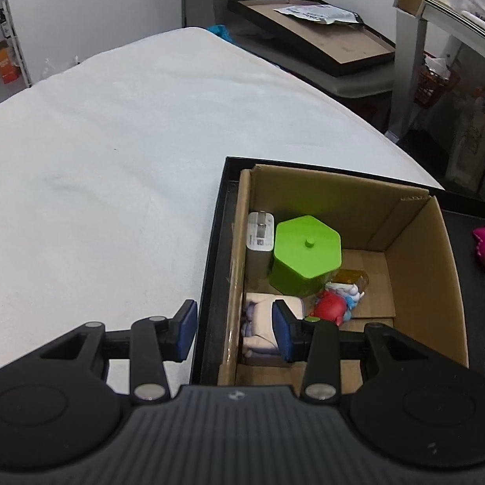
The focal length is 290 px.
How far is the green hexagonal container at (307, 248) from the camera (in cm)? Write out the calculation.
Actual size ≈ 5.0 cm
Edges: (273, 251), (341, 261)
Apparent size = sqrt((341 - 273)^2 + (261 - 251)^2) = 69 px
Depth = focal length * actual size / apparent size = 290 * 5.0 / 69 = 21.0 cm
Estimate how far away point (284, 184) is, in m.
0.197
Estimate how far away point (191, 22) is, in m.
1.213
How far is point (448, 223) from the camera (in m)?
0.288
